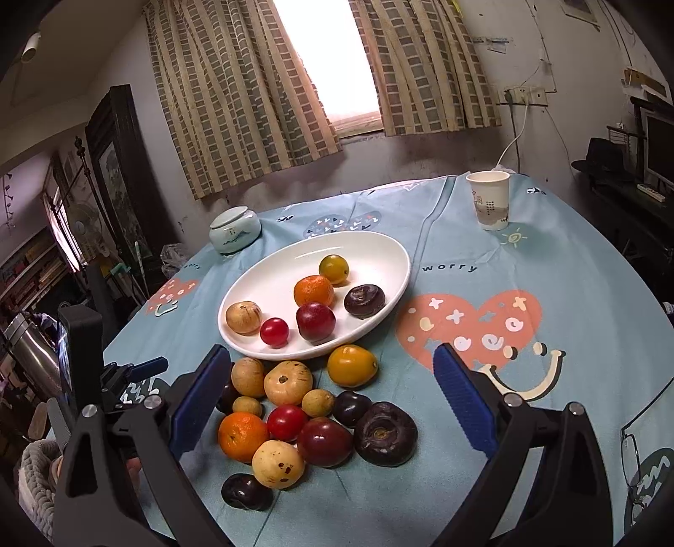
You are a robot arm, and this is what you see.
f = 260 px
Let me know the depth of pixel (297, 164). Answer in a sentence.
The distance between the lens and pixel (297, 164) is 104.4 centimetres.
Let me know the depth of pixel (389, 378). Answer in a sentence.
The distance between the lens and pixel (389, 378) is 21.2 centimetres.
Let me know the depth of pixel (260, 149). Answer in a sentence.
The distance between the lens and pixel (260, 149) is 101.8 centimetres.
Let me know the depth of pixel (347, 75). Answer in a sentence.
The distance between the lens and pixel (347, 75) is 85.9 centimetres.
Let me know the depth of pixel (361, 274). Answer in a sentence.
The distance between the lens and pixel (361, 274) is 35.2 centimetres.
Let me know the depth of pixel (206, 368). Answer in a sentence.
The distance between the lens and pixel (206, 368) is 8.8 centimetres.
